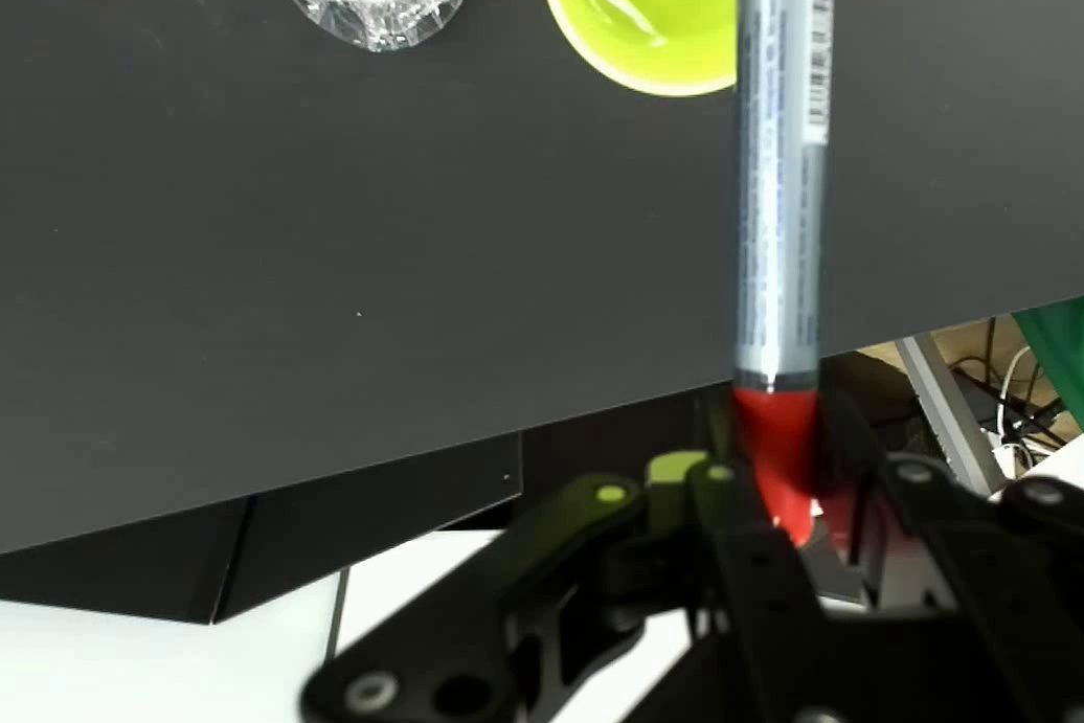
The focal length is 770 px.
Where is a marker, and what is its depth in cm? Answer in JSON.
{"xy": [790, 68], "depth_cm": 14.2}
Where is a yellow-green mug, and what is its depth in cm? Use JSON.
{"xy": [647, 23], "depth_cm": 26.8}
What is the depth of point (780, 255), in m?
0.150
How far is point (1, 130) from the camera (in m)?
0.336
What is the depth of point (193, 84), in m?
0.330
